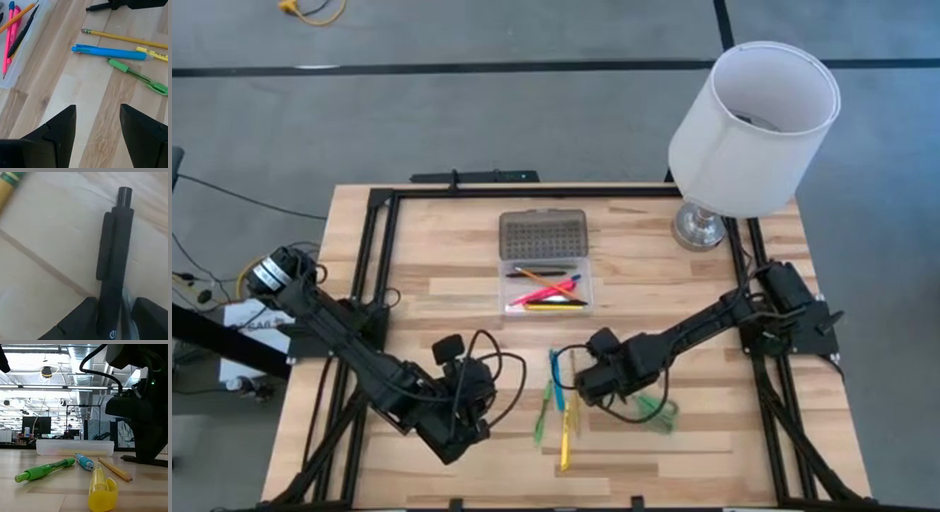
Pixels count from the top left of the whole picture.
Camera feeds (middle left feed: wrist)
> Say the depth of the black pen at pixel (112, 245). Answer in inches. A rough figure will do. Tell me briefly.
The black pen at pixel (112, 245) is at a depth of 4 in.
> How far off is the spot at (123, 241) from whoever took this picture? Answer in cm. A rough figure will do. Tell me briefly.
From the lens, the spot at (123, 241) is about 9 cm away.
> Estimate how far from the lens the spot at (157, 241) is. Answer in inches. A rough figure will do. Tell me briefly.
The distance between the lens and the spot at (157, 241) is 4 in.
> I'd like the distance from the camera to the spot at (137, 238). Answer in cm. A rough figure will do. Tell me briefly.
The z-distance from the camera to the spot at (137, 238) is 10 cm.
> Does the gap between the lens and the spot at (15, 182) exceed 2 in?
yep
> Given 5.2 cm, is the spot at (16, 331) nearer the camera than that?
nope
